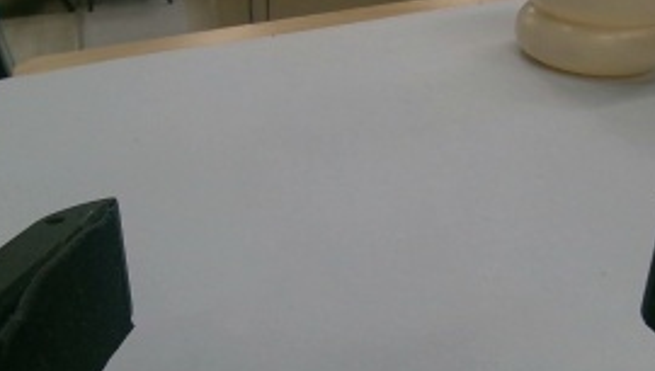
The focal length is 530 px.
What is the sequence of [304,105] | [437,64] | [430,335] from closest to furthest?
1. [430,335]
2. [304,105]
3. [437,64]

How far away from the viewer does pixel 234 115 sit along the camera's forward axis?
316mm

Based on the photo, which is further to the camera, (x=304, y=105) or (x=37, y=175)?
(x=304, y=105)

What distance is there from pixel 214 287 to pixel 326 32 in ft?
0.944

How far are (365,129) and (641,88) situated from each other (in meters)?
0.184

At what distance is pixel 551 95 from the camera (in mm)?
327

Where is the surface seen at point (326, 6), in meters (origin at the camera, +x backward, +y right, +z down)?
(-1.578, -0.003, -0.529)

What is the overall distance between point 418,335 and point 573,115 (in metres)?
0.196

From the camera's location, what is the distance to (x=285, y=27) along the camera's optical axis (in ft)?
1.646

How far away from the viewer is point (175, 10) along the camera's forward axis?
2.815 m

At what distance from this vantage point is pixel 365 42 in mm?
412

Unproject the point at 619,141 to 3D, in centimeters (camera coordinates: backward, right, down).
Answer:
(-27.9, 15.6, -2.3)

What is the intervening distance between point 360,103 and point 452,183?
0.320 feet

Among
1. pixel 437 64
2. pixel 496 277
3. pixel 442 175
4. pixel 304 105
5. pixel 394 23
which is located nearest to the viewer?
pixel 496 277

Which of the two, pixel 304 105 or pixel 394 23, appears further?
pixel 394 23

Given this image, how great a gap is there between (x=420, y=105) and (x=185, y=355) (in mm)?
211

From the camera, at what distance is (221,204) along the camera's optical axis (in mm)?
241

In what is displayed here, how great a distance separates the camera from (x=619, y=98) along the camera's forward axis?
323 millimetres

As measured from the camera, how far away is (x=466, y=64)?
37.1cm

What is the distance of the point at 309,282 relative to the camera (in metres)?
0.197

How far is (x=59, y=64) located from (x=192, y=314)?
0.351 metres

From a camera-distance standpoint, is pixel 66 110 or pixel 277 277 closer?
pixel 277 277

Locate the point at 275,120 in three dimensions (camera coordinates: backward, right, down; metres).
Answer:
(-0.310, -0.030, -0.038)
